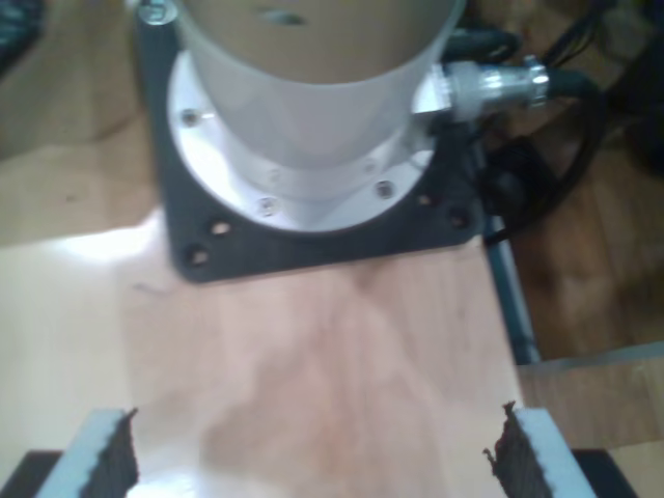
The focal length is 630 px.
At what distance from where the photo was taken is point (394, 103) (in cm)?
18.2

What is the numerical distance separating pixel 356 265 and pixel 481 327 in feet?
0.21

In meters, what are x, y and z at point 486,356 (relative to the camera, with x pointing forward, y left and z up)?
(0.290, -0.070, -0.047)

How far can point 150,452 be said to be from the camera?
0.890 feet

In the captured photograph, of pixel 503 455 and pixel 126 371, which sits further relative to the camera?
pixel 126 371

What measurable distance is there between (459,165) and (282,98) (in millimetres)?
146

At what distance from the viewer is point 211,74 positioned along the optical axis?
0.19 m

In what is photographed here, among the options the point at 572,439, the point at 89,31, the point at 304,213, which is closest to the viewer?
the point at 304,213

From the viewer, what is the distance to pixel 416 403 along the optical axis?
0.28 metres

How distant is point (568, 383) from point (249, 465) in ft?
2.90

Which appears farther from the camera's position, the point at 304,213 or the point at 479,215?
the point at 479,215

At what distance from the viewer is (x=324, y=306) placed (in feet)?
0.95

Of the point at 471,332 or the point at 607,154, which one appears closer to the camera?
the point at 471,332

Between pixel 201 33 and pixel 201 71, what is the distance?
1.11 inches

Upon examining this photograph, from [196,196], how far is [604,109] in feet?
0.68

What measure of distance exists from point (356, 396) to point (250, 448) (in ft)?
0.17

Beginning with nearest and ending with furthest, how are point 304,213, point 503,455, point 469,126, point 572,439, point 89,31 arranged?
point 503,455 → point 304,213 → point 469,126 → point 89,31 → point 572,439

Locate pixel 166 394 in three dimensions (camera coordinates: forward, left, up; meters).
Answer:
(0.276, 0.072, -0.061)

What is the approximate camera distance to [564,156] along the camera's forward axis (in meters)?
1.15

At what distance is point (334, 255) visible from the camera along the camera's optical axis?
0.903 feet

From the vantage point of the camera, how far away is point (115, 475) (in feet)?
0.38

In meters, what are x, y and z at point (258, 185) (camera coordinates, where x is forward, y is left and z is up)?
(0.252, 0.030, 0.027)

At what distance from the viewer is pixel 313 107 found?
0.577 ft
